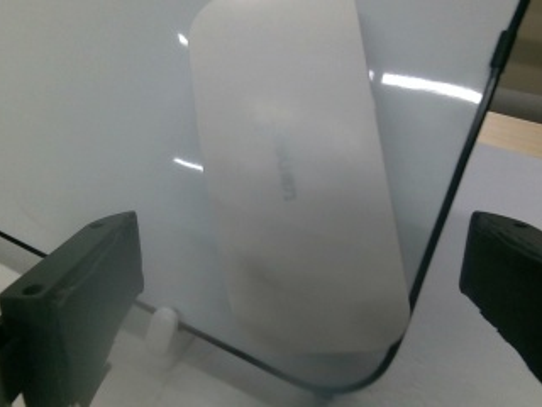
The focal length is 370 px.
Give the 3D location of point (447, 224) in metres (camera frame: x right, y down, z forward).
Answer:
(0.121, 0.015, 0.252)

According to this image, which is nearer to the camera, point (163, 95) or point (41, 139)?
point (163, 95)

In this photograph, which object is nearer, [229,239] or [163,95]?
[229,239]

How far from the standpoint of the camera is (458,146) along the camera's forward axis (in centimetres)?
12.8

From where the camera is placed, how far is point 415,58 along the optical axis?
0.132 metres

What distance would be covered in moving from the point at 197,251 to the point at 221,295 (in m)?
0.022

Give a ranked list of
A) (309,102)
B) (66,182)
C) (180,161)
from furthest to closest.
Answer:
(66,182), (180,161), (309,102)

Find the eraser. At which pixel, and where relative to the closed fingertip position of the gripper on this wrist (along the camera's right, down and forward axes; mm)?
(295, 178), offset (0, -15, 17)

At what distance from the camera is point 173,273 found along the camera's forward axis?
0.543 feet

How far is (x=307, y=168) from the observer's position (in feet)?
0.421

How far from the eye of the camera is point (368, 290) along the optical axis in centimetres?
13.1

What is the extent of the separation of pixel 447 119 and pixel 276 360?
0.375 feet

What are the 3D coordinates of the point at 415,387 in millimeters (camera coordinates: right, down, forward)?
(70, 89, 178)

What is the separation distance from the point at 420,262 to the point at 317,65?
7.9 cm

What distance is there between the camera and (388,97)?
0.442ft

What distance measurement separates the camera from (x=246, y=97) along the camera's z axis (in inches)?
5.18

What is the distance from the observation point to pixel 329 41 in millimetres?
126

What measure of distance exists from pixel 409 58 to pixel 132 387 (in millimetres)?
185
